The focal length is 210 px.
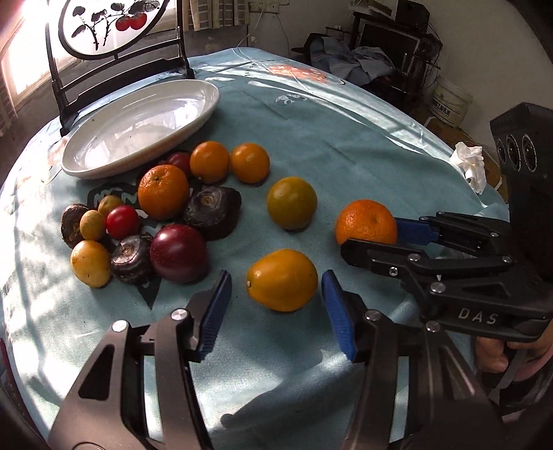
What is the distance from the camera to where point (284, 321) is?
4.89 inches

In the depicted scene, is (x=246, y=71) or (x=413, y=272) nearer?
(x=413, y=272)

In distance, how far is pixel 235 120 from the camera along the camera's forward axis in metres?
0.263

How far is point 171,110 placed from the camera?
27.4 cm

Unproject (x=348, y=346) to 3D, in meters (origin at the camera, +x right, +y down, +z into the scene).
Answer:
(0.028, 0.049, 0.068)

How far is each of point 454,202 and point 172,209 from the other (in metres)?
0.303

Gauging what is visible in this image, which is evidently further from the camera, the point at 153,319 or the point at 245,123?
the point at 245,123

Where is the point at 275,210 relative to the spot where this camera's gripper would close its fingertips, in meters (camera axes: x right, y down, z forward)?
(-0.001, -0.041, 0.021)

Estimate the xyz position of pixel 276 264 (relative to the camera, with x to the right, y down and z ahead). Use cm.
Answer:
(0.0, 2.5, 11.6)

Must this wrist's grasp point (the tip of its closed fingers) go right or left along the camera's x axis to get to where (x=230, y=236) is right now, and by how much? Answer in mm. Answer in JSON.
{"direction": "left", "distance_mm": 35}

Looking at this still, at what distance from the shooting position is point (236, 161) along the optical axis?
0.179 metres

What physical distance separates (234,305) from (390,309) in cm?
11.1

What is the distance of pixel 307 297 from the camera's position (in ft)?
0.393

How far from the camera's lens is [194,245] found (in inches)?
4.91

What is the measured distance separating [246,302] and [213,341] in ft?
0.180

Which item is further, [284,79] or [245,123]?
[284,79]

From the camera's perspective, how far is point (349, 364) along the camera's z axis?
3.33 inches

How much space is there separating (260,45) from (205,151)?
4.118ft

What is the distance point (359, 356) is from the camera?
0.202 ft

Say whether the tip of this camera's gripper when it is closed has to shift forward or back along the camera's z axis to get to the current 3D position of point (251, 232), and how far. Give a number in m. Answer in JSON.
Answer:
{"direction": "forward", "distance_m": 0.034}

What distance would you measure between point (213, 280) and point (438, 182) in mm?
272

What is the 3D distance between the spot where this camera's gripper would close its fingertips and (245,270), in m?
0.026

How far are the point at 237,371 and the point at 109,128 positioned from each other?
0.384 metres

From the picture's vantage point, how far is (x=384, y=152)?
22.1 centimetres

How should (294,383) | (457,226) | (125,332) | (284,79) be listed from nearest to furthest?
(125,332)
(294,383)
(457,226)
(284,79)

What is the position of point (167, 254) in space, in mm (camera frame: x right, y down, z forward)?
(-66, 21, 115)

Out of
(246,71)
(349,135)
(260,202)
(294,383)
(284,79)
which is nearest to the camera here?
(294,383)
